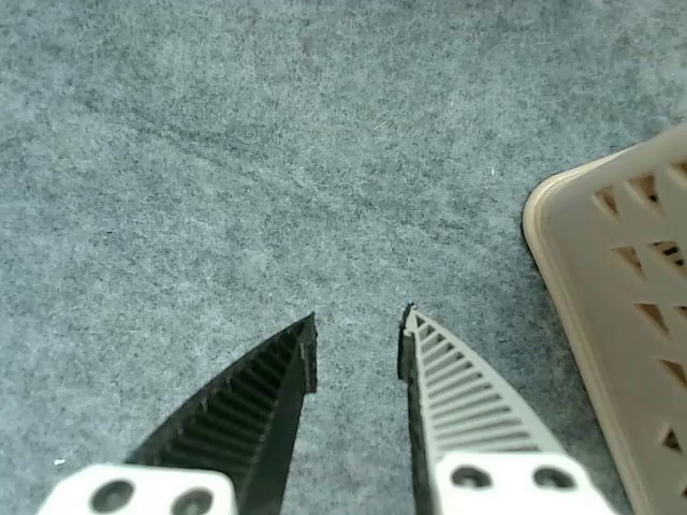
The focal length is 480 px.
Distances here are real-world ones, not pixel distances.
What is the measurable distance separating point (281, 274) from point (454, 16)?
11.3 cm

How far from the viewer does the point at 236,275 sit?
0.17 m

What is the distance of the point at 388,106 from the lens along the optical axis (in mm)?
175

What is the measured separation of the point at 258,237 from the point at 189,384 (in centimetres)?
5.6

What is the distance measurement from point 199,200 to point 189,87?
0.04 meters

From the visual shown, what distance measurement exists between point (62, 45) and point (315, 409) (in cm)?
15.9

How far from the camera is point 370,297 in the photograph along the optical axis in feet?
0.56

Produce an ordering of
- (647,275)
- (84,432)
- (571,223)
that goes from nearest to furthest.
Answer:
(647,275) < (571,223) < (84,432)

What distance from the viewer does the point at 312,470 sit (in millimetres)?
166

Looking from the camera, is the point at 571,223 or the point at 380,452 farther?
the point at 380,452

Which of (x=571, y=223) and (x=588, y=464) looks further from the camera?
(x=588, y=464)

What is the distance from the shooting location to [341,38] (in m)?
0.18

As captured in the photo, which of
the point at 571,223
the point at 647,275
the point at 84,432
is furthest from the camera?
the point at 84,432

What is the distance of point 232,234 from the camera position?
0.564 ft

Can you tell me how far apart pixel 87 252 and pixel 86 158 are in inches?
1.33

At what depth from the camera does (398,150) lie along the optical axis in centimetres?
17.4

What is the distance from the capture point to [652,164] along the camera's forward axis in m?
0.10

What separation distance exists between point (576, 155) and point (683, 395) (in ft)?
0.29

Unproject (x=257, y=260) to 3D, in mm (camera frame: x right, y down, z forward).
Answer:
(-30, 1, 171)

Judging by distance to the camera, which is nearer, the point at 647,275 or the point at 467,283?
the point at 647,275

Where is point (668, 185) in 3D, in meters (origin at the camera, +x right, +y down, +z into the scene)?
(0.067, -0.015, 0.101)

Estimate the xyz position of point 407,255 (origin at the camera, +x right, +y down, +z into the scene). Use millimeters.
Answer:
(23, 0, 172)

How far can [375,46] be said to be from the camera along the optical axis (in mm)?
177
